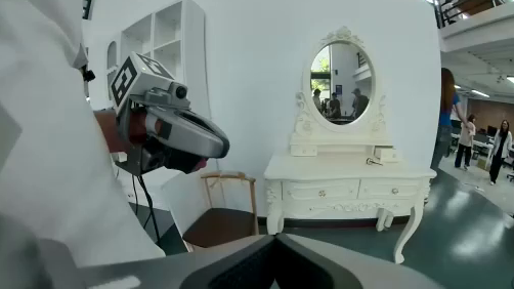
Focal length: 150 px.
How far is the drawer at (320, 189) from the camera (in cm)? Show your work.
Real size ≈ 40.9 cm
Edge pixels: (282, 191), (357, 189)
Apparent size = √((357 − 282)² + (191 − 189)²) = 75 px
Distance from the camera = focal length × real size ÷ apparent size = 150 × 40.9 ÷ 75 = 81.8 cm
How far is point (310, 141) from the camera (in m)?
1.07
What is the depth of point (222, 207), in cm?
117.0
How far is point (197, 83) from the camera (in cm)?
99.2
